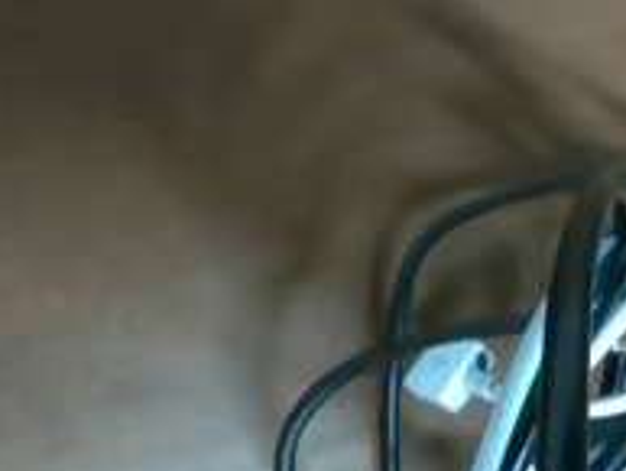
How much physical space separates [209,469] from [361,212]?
0.058 meters

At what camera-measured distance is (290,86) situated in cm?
21.9

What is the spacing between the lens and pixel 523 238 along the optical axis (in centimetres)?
22.3

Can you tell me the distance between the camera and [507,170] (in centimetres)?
22.4

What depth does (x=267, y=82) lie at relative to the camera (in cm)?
21.9

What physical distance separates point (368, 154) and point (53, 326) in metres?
0.068

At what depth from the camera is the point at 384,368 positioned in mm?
216

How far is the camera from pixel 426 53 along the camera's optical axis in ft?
0.732

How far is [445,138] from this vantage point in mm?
223

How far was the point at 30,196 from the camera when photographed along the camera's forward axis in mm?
213

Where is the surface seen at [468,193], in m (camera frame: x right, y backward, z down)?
(0.033, -0.223, -0.009)

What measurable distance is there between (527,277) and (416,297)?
2.4cm

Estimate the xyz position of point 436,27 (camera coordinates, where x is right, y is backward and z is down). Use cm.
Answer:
(2.6, -22.3, -4.4)

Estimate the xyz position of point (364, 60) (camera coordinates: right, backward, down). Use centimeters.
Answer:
(1.1, -22.1, -3.6)

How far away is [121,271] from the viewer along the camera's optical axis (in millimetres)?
214
